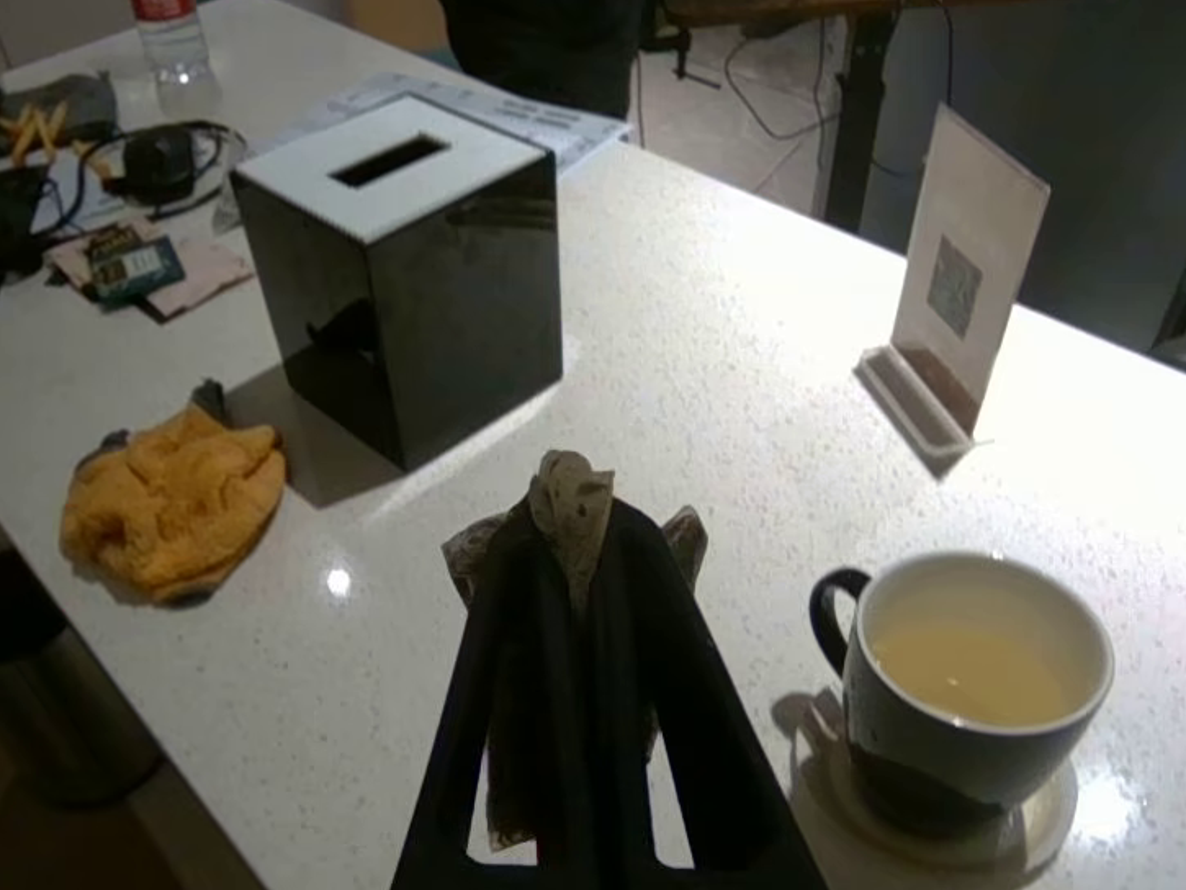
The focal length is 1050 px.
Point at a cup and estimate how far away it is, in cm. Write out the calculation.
Position in the image: (975, 661)
Opposite edges: (937, 553), (1010, 808)
Size in the image = sqrt((1010 - 937)**2 + (808 - 553)**2) = 265 px
Actual size ~ 10.4 cm
Distance from the camera = focal length * actual size / size in the image = 1050 * 10.4 / 265 = 41.2 cm
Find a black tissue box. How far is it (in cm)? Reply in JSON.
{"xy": [399, 203], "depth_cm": 57.2}
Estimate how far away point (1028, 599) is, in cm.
41.7
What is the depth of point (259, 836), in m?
0.47
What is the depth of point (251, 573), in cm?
58.7
